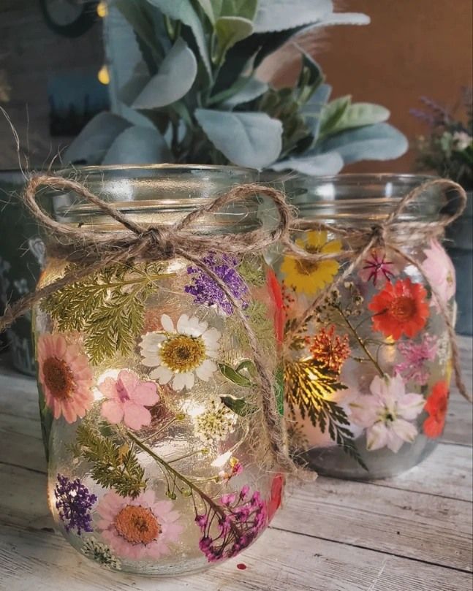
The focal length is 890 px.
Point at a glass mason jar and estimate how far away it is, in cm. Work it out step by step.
Location: (157, 385)
Edge pixels: (157, 166), (157, 572)
Size in the image = 572 - 166 = 406 px
Real size: about 13.0 cm
Distance = focal length * real size / size in the image = 890 * 13.0 / 406 = 28.5 cm
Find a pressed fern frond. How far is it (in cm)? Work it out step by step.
Location: (105, 307)
Edge pixels: (61, 330), (164, 275)
Size in the image = sqrt((164 - 61)^2 + (330 - 275)^2) = 117 px
Real size: about 3.6 cm
Distance = focal length * real size / size in the image = 890 * 3.6 / 117 = 27.4 cm
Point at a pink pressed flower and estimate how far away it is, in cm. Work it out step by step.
Location: (64, 376)
Edge pixels: (53, 334), (76, 420)
Size in the image = sqrt((76 - 53)^2 + (420 - 334)^2) = 89 px
Real size: about 2.9 cm
Distance = focal length * real size / size in the image = 890 * 2.9 / 89 = 29.0 cm
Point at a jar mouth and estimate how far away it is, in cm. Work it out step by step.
Location: (157, 195)
Edge pixels: (47, 192), (256, 198)
Size in the image = sqrt((256 - 47)^2 + (198 - 192)^2) = 209 px
Real size: about 6.6 cm
Distance = focal length * real size / size in the image = 890 * 6.6 / 209 = 28.1 cm
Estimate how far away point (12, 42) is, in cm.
38.1
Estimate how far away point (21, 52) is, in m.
0.389
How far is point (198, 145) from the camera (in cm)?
42.3
